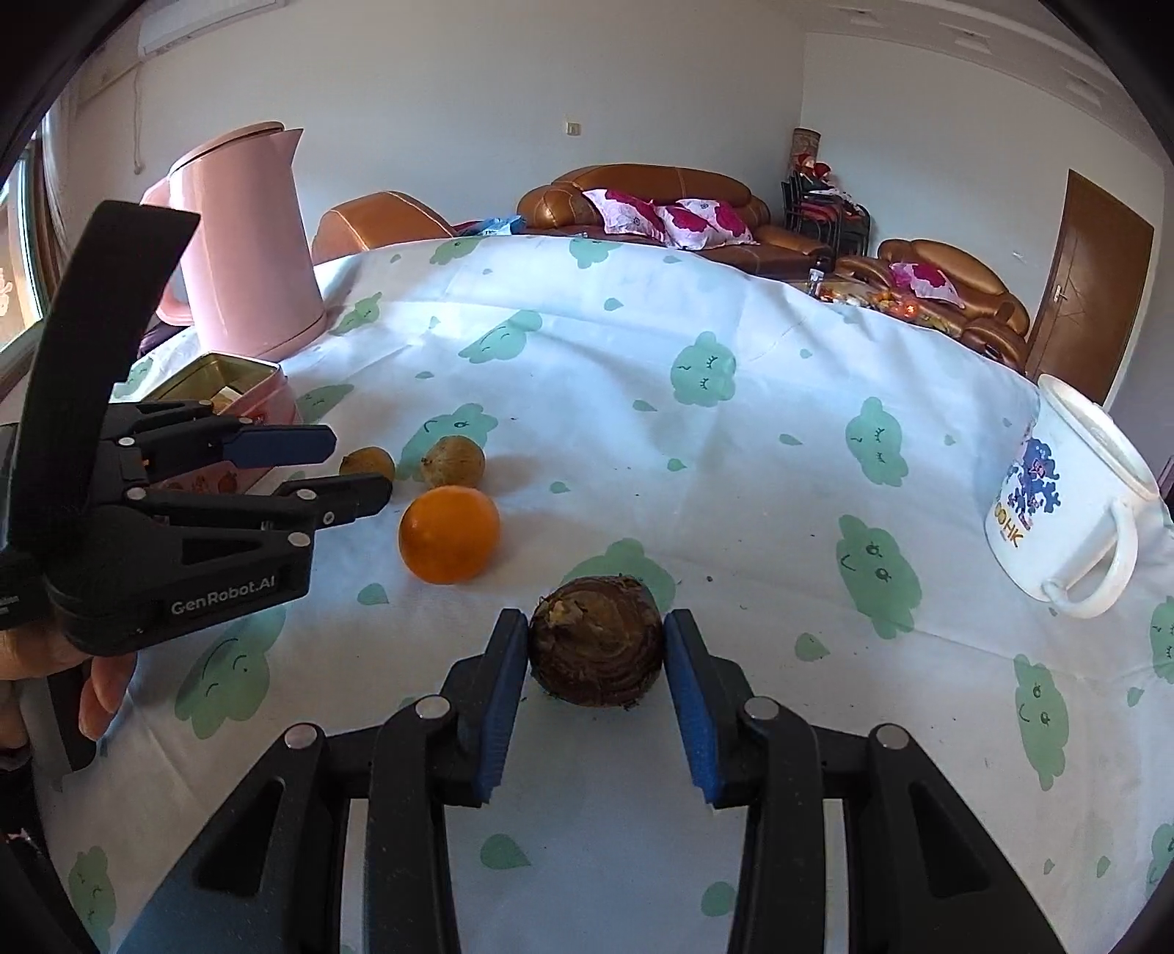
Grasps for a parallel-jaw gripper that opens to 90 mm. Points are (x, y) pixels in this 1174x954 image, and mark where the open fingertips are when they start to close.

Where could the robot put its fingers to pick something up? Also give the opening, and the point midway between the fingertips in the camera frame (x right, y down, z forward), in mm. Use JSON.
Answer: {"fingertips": [[380, 574], [531, 527]], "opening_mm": 61, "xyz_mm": [-51, 17, 163]}

